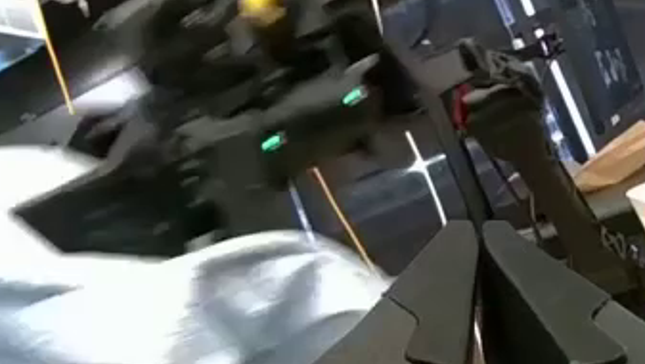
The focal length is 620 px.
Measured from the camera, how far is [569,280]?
0.076m

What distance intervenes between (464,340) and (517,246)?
0.097 ft

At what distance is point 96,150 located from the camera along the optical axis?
326 millimetres

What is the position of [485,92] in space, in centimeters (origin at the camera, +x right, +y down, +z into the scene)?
(16.1, -8.7, 59.1)

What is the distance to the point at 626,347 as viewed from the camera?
6.0cm

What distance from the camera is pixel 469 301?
7.4 centimetres

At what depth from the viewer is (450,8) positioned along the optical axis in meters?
2.954

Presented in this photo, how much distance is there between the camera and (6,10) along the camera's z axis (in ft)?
10.736

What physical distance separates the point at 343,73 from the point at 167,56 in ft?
0.341

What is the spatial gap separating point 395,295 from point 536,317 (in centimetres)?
1.7

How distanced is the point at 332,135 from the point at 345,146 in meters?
0.011

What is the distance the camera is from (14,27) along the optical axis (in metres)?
3.284

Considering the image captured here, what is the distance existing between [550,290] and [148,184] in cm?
22.0

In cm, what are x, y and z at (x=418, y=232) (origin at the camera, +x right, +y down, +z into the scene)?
(48.4, 25.1, 307.8)

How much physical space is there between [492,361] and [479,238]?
0.70 inches

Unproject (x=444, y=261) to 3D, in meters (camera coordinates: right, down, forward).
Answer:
(0.017, 0.011, 0.085)

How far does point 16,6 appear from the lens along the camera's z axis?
3333mm

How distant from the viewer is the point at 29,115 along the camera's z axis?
3.622 m
